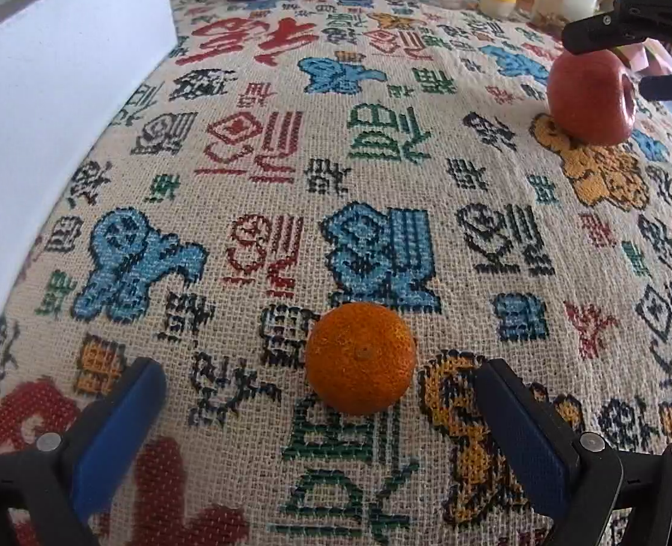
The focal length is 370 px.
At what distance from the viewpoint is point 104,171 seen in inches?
6.50

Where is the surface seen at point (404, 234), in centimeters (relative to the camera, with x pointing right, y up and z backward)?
(2.7, 1.5, -14.5)

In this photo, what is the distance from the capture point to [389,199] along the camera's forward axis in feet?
0.51

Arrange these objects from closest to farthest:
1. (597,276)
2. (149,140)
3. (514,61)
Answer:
1. (597,276)
2. (149,140)
3. (514,61)

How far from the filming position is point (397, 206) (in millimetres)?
154

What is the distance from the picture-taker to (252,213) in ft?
0.49

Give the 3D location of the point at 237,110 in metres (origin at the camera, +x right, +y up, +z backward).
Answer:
(-0.056, 0.093, -0.194)

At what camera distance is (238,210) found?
150 millimetres

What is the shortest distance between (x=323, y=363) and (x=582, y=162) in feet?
0.65

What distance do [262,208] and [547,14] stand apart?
1.538 ft

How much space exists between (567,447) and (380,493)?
53 mm

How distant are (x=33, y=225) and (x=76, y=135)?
5.9cm

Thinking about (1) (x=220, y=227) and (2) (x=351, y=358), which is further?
(1) (x=220, y=227)

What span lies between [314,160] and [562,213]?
12.6 cm

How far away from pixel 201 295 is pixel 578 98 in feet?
0.74

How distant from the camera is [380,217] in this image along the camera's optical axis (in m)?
0.15

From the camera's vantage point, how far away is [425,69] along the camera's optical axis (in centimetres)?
23.3

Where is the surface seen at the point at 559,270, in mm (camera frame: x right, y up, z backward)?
(95, 0, -137)

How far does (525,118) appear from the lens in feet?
0.67

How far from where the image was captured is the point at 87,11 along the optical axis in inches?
5.27

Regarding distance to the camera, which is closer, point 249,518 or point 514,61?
point 249,518

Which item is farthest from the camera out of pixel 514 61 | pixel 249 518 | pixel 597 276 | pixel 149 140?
pixel 514 61

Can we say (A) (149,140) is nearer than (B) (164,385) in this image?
No
